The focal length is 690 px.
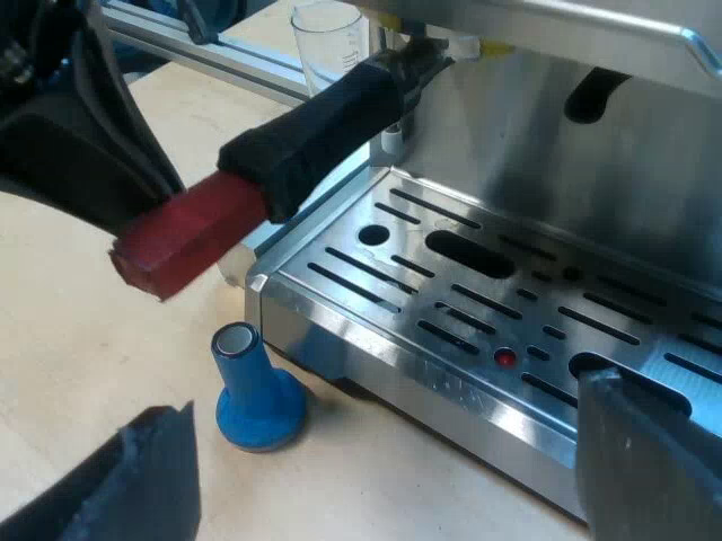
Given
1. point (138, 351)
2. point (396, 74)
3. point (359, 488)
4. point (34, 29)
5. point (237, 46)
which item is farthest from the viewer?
point (237, 46)

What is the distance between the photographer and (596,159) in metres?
0.350

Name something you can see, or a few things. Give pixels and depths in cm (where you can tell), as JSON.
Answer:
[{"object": "bench", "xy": [90, 328], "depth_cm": 46.0}, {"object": "bare aluminium frame rail", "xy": [214, 56], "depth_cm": 65.7}, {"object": "espresso machine", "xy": [542, 169], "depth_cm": 37.6}, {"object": "measuring glass", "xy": [327, 40]}, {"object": "pale wooden tabletop", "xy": [68, 338], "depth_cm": 45.6}, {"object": "slotted steel drip tray", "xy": [474, 293], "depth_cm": 37.0}]

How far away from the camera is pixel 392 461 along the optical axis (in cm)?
36.8

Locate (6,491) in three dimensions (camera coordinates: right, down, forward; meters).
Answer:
(-0.200, 0.115, 0.381)

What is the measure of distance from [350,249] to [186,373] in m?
0.128

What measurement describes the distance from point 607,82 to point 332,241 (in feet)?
0.648

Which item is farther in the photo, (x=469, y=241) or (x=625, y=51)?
(x=469, y=241)

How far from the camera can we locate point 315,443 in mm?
381

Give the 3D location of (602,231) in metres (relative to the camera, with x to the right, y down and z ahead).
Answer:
(0.126, -0.028, 0.376)

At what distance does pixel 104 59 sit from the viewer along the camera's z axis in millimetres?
189

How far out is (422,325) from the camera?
36.3cm

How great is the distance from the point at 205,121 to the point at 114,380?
0.935 ft

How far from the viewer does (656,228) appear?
1.158ft

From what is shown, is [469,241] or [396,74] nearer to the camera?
[396,74]

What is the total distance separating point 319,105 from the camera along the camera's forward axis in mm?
246

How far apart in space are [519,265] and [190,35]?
454mm

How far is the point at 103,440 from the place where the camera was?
398mm
